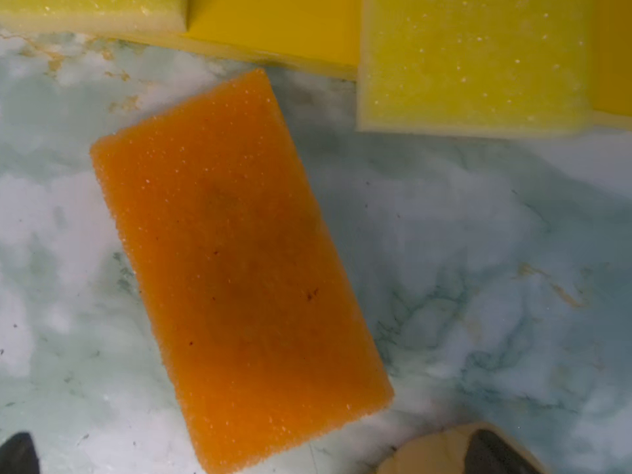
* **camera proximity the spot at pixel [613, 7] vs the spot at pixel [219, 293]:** The spot at pixel [219, 293]
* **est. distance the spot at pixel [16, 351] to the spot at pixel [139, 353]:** 5 centimeters
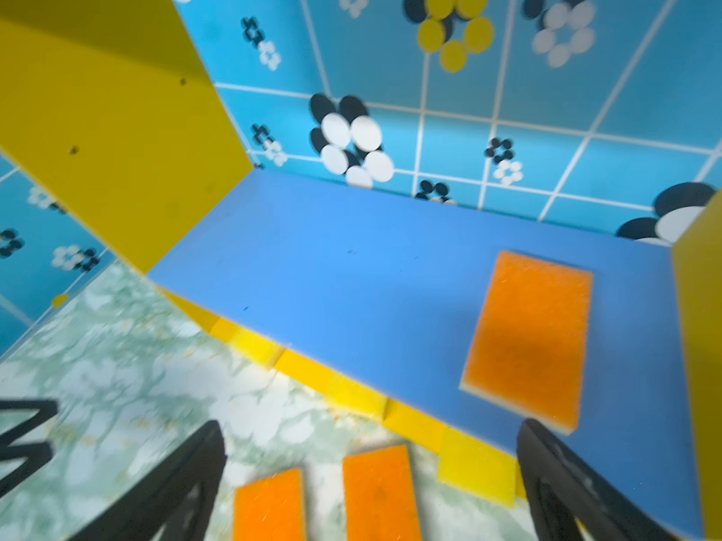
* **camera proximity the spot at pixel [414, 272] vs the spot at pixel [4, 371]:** The spot at pixel [414, 272]
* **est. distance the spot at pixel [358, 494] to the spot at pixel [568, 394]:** 21 centimeters
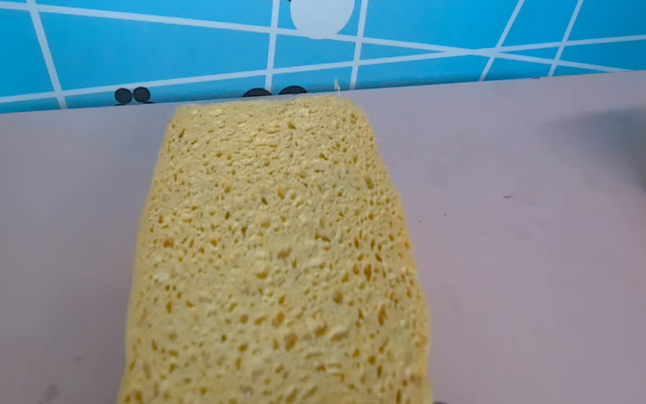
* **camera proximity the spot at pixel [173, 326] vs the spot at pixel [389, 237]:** The spot at pixel [173, 326]
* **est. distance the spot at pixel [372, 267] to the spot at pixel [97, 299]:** 9 centimeters
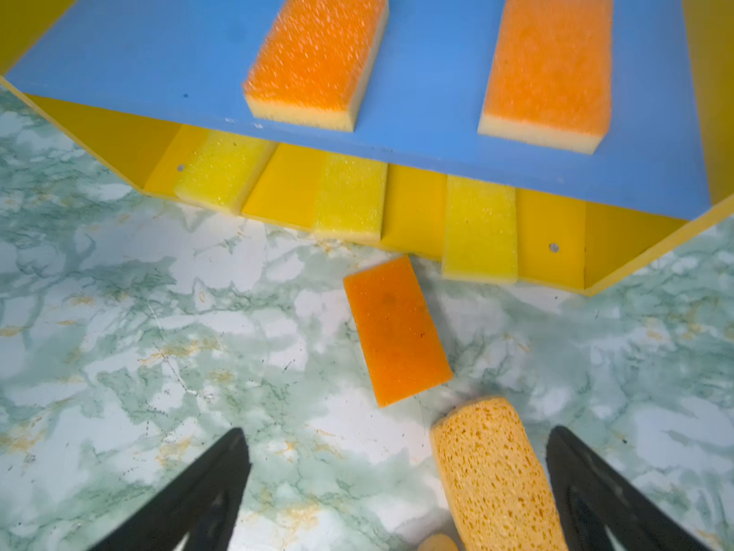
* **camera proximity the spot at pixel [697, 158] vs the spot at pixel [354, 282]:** The spot at pixel [697, 158]
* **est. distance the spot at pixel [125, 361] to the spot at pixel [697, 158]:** 48 centimeters
